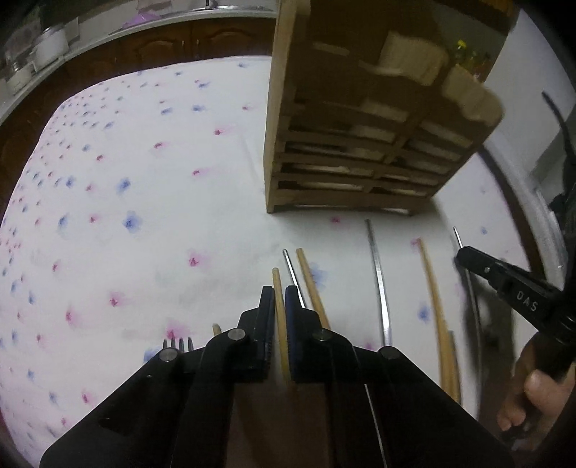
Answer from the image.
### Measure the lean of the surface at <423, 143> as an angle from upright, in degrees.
0

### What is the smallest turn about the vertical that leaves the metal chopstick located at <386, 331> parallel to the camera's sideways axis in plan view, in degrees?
86

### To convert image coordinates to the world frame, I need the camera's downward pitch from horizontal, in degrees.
61

